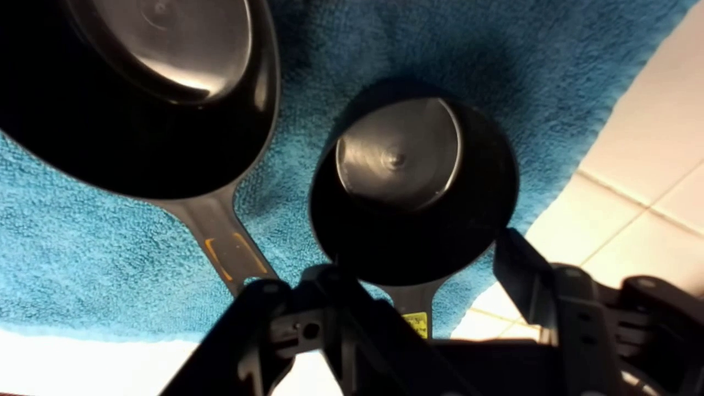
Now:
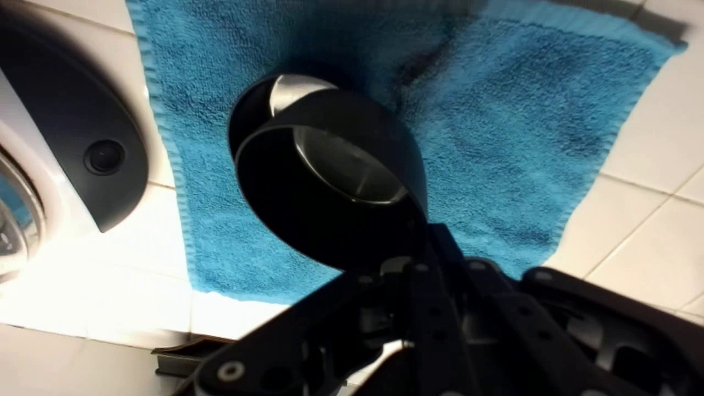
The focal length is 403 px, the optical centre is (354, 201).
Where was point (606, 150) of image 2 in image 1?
[593, 133]
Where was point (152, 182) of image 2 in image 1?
out of view
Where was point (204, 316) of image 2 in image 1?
out of view
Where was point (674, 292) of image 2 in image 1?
hidden
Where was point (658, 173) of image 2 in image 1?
[641, 176]
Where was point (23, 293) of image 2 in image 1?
out of view
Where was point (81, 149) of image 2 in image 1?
out of view
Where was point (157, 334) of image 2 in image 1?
out of view
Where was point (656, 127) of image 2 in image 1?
[656, 108]
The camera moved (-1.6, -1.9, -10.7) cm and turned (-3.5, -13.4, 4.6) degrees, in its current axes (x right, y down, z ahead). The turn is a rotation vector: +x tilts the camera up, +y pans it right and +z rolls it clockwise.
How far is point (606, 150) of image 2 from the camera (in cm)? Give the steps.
Same point in image 1: (593, 133)
Lens distortion: small
Corrected for the turn = (593, 133) rotated by (3.5, 13.4, -4.6) degrees = (740, 64)
Parallax in x = 740 - 606 = 134 px
Pixels from centre = 740 - 354 = 386 px
Depth = (focal length · move right - pixels from centre · move ahead) / parallax = (403 · (-1.6) - 386 · (-10.7)) / 134 = (-644.8 - (-4130.2)) / 134 = 3485.4 / 134 = 26.0 cm
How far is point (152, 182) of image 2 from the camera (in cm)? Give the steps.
Same point in image 1: out of view, so can't triangulate
Depth ≈ 30.2 cm
